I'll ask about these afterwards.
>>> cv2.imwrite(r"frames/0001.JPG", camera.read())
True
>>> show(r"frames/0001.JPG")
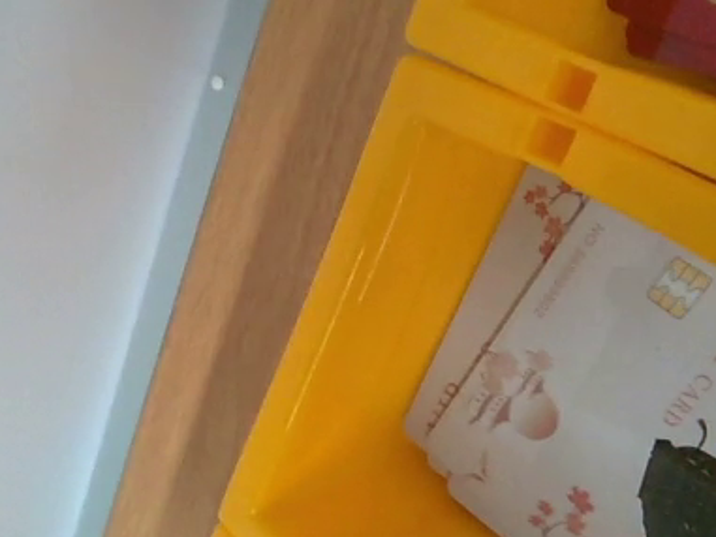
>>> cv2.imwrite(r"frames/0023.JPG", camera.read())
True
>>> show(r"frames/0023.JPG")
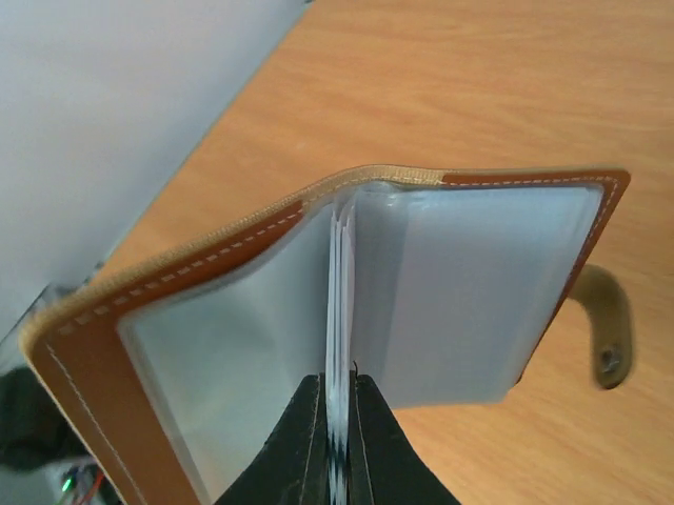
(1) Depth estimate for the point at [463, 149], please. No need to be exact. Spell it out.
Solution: forty-six centimetres
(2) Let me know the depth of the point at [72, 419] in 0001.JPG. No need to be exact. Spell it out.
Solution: thirty-five centimetres
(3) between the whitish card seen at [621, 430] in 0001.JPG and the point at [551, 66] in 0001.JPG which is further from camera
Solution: the whitish card seen at [621, 430] in 0001.JPG
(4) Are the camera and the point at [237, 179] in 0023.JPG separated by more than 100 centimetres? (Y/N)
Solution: N
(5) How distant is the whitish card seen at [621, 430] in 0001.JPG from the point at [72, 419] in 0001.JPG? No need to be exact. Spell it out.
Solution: twenty-six centimetres
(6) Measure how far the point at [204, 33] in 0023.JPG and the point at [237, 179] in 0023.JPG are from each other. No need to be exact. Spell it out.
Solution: twenty-nine centimetres
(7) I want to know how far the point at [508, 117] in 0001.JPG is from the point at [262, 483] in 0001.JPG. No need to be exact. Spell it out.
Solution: ten centimetres
